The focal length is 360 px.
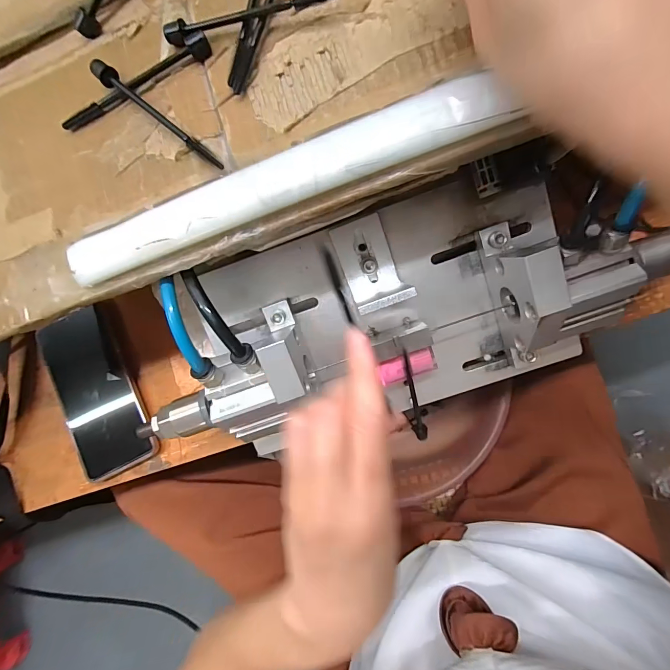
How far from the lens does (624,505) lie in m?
0.381

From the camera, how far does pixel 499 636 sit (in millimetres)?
256

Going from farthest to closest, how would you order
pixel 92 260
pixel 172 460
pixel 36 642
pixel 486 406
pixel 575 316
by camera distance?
pixel 36 642 → pixel 486 406 → pixel 172 460 → pixel 575 316 → pixel 92 260

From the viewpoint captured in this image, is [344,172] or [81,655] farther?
[81,655]

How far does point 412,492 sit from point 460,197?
0.410 metres

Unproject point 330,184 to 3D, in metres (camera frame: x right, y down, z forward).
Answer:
(-0.002, -0.076, 0.181)

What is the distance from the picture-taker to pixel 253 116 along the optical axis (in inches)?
7.85

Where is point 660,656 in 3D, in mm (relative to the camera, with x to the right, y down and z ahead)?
(252, 250, 278)

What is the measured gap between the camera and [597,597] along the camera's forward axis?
307mm

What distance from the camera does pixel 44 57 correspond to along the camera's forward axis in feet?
0.736

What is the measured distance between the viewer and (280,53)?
199 millimetres

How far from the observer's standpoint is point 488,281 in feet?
0.892

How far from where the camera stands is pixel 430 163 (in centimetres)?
18.2

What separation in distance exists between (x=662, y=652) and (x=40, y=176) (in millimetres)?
562

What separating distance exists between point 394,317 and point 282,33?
191 mm

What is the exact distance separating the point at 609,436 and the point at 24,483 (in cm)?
62.3

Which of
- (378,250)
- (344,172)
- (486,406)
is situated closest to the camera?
(344,172)

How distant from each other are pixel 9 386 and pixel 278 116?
1.244ft

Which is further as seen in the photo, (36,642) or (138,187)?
(36,642)

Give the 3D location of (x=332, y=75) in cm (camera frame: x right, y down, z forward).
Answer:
(-0.2, -14.1, 19.5)

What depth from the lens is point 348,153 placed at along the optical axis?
17.6 cm

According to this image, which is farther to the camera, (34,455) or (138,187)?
(34,455)

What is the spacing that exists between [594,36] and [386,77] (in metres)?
0.101
